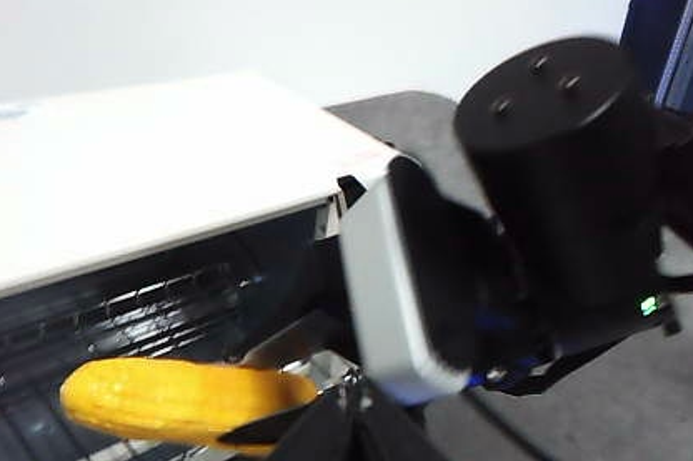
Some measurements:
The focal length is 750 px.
In the approach direction, what's the distance between the fingertips and the corn at (184,400), in centimeters? Just the number. -> 13.3
How far in front of the end effector tip, along its axis, is the oven at (60,183), in centimeters? Just the number. -> 30.0
How far do the fingertips need to slide left or right to match up with the corn at (184,400), in centimeters? Just the number. Count right as positive. -> -6.3
Work out how far left or right the oven at (60,183) is from the claw. Give it in centimeters. Just the number. Use signs: + is right. -> -16.3
